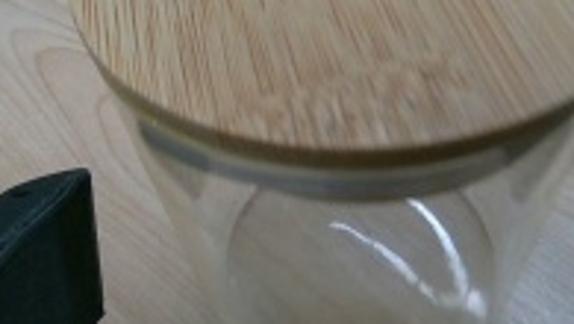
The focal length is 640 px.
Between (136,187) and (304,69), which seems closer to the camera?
(304,69)

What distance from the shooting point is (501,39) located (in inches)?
2.37

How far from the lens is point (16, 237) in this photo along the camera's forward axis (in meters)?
0.072

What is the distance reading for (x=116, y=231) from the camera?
157 mm

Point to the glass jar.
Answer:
(354, 278)

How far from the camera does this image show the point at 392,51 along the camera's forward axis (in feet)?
0.200

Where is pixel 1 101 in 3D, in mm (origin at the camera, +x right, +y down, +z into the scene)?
(-82, -17, 186)

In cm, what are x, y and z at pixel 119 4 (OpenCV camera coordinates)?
(-1.8, -1.7, 6.9)

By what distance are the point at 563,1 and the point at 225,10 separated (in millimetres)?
34

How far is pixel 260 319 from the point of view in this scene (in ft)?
0.459

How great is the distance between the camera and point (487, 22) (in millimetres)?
62

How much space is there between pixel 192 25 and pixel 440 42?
0.025m

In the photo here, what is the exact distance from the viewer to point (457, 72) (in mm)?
59

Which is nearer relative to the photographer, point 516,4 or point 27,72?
point 516,4

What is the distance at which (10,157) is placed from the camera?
174 mm

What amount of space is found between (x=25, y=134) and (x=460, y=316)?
0.124 meters

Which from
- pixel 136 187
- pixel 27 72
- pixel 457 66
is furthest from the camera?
pixel 27 72

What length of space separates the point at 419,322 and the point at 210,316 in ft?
0.149
